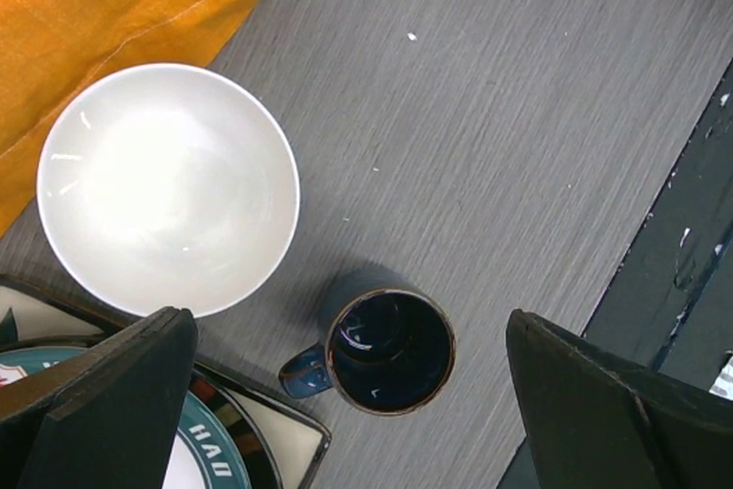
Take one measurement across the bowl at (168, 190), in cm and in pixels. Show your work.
Real size ~ 11.8 cm
Edges: (36, 183), (299, 196)
Apparent size = sqrt((299 - 36)**2 + (196 - 183)**2) = 263 px
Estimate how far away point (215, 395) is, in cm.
29.4
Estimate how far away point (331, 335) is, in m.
0.253
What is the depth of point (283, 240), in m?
0.262
